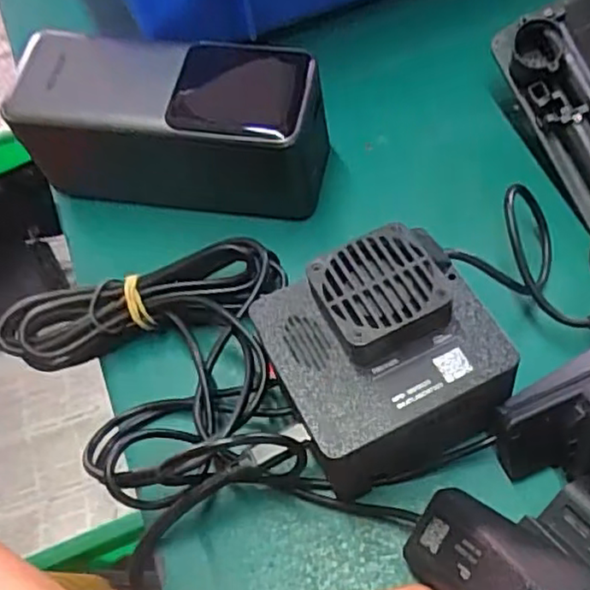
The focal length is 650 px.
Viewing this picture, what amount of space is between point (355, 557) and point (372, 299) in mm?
95

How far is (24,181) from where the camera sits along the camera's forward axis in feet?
3.382

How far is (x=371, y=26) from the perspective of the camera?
38.0 cm

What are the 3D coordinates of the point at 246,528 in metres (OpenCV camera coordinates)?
(-0.018, 0.091, 0.242)

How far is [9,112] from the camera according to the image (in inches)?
12.31

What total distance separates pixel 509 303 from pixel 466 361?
0.076m

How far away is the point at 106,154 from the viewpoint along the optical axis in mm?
311

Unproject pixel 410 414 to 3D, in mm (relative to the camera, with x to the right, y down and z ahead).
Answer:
(39, 40, 207)

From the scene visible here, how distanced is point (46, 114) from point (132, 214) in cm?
5.8

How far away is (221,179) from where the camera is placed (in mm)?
305

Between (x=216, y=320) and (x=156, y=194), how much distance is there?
0.248 feet

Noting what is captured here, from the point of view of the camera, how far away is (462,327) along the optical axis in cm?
22.2

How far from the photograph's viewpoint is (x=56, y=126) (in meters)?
0.307

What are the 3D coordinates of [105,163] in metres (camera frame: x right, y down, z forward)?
(-0.080, -0.053, 0.318)

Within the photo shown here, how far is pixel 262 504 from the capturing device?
0.248m

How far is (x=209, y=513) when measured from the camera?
0.254m
